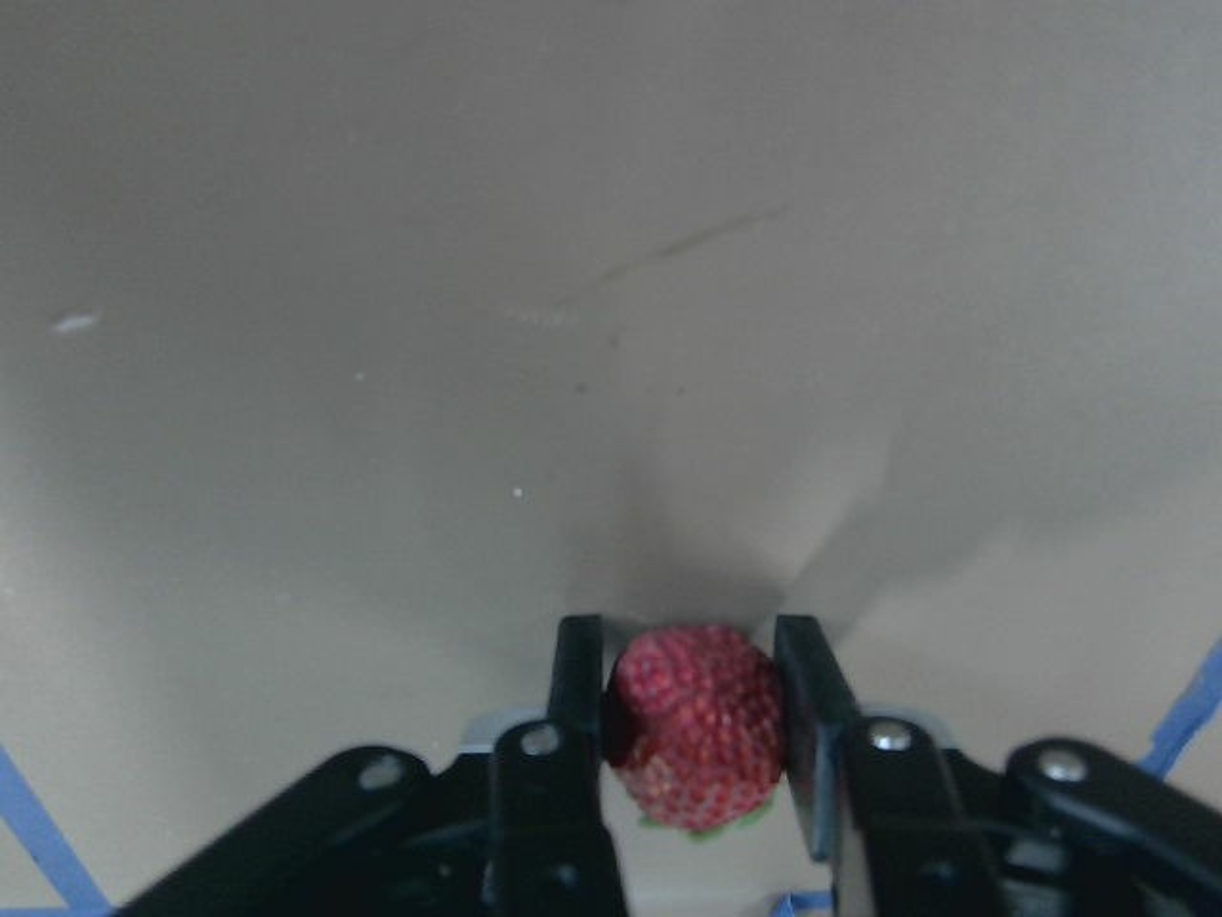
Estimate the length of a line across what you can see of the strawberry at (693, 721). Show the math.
True size ≈ 3.2 cm
Opposite edges: (687, 626), (700, 832)
Apparent size = √((700 − 687)² + (832 − 626)²) = 206 px
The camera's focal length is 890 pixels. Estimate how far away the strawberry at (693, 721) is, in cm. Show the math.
Depth = focal length × true size ÷ apparent size = 890 × 3.2 ÷ 206 = 13.8 cm
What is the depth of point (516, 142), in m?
0.101
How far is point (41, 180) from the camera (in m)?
0.102
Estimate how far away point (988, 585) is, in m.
0.151
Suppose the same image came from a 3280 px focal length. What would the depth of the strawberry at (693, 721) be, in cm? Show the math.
Depth = focal length × true size ÷ apparent size = 3280 × 3.2 ÷ 206 = 51.0 cm
